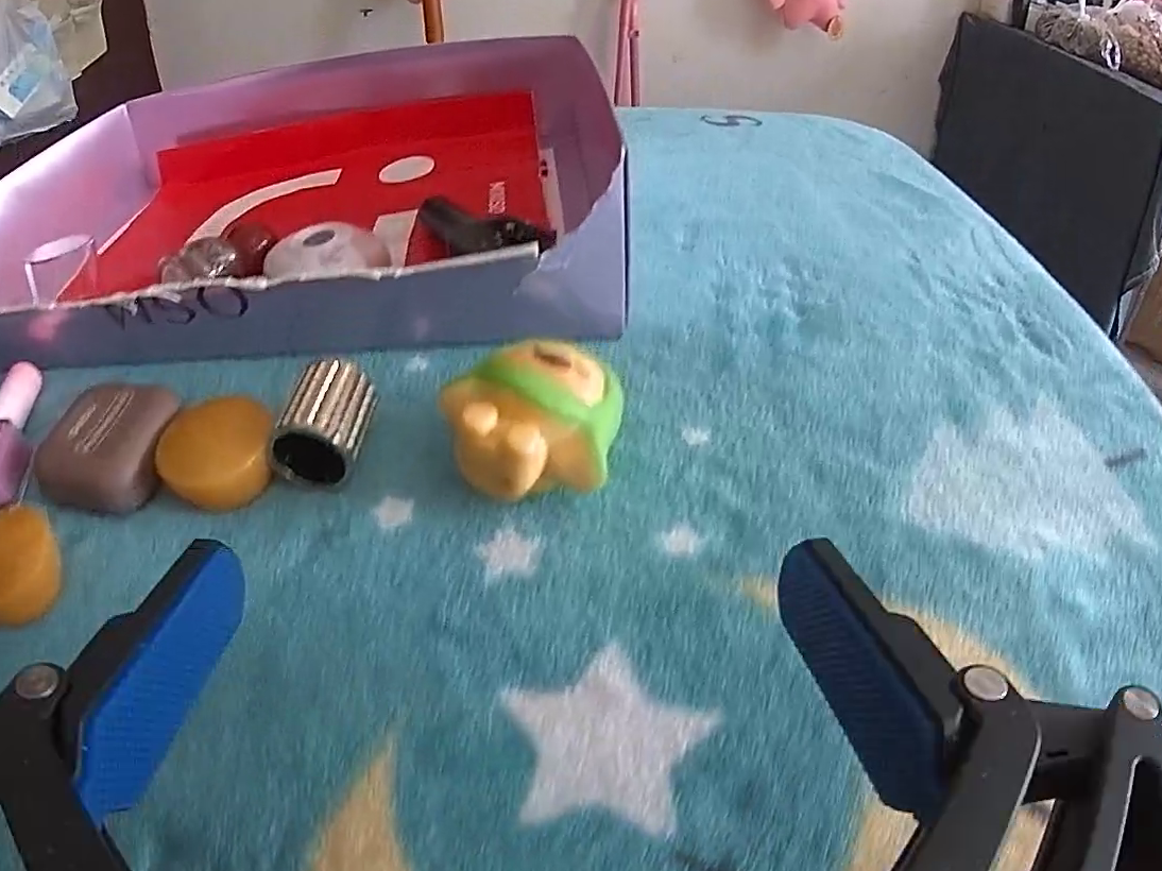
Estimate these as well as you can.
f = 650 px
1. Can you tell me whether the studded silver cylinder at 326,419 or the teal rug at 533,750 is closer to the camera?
the teal rug
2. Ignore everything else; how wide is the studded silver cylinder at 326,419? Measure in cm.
2.3 centimeters
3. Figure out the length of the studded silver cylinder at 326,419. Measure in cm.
3.7 centimeters
